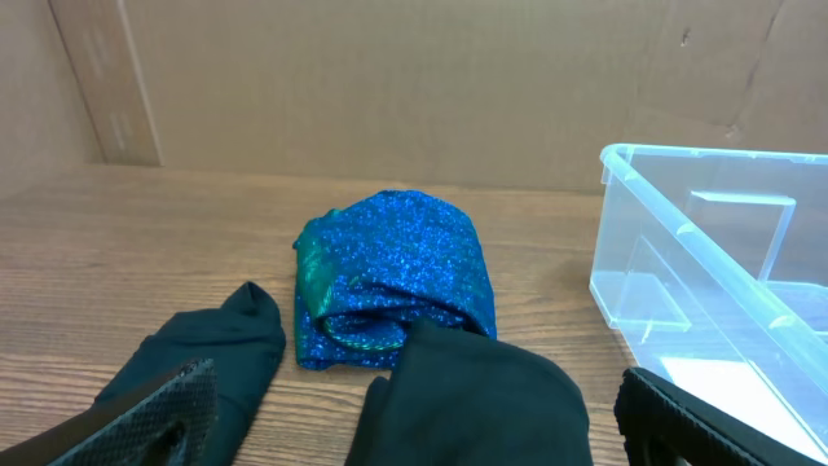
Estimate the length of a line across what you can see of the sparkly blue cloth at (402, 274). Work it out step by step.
Actual span: about 16.1 cm
Edge pixels: (295, 302), (481, 254)
Apparent span = sqrt((481 - 295)^2 + (302 - 254)^2) = 192 px
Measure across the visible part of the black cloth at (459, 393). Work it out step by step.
Actual span: about 13.5 cm
Edge pixels: (366, 393), (580, 393)
Apparent span = 580 - 366 = 214 px
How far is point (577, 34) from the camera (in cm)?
52.3
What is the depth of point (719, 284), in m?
0.211
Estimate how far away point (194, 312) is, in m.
0.310
